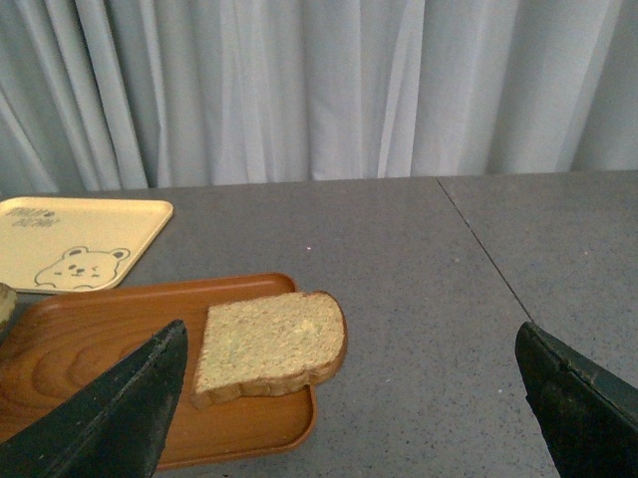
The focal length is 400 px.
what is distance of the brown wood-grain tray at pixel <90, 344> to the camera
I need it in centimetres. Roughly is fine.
41 cm
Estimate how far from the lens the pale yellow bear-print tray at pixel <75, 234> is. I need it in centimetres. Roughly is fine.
59 cm
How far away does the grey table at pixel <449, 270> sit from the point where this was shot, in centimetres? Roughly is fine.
51 cm
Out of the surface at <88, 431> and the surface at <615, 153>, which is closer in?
the surface at <88, 431>
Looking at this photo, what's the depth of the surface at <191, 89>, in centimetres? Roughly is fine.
64 cm
